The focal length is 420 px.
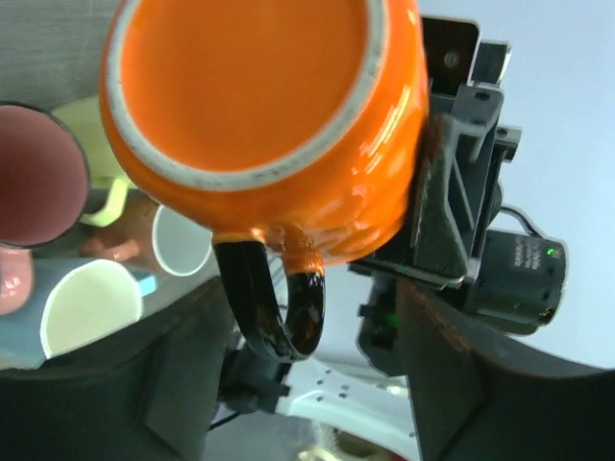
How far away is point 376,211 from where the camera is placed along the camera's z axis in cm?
12.1

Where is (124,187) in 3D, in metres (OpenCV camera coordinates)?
(-0.147, -0.034, 0.337)

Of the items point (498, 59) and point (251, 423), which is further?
point (251, 423)

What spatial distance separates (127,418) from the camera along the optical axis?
0.234 feet

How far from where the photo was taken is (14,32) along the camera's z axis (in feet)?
1.165

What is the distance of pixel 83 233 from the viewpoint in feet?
1.335

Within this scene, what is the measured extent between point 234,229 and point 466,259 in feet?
0.323

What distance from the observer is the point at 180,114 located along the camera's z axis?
9.7cm

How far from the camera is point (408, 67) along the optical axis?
0.290 feet

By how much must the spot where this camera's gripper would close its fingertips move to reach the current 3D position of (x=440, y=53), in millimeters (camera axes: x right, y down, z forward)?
(75, -121, 87)

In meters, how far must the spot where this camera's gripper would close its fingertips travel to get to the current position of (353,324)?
0.713

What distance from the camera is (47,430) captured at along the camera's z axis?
0.182 ft

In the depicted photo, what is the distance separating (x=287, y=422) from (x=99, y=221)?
2.074ft

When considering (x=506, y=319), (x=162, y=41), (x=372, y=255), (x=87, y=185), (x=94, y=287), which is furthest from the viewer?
(x=94, y=287)

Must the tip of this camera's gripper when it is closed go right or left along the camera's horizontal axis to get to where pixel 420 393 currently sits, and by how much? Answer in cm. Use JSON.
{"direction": "right", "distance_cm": 2.9}

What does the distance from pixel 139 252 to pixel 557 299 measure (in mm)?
324

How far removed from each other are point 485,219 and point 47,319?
10.63 inches

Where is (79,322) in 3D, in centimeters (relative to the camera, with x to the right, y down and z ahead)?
(-16.9, 6.8, 30.9)

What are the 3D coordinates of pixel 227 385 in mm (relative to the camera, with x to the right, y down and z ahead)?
(-92, 179, 478)

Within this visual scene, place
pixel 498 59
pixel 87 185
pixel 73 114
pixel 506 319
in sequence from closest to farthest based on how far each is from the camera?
pixel 498 59 → pixel 506 319 → pixel 87 185 → pixel 73 114

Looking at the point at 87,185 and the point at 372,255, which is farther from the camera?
the point at 87,185

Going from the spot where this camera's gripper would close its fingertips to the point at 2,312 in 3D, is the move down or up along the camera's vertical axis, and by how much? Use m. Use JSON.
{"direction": "down", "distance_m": 0.032}

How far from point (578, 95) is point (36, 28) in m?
0.606

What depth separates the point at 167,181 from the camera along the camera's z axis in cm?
9.6

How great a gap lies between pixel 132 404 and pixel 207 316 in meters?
0.047

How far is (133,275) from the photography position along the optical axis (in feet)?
1.189

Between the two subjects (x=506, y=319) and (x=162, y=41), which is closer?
(x=162, y=41)
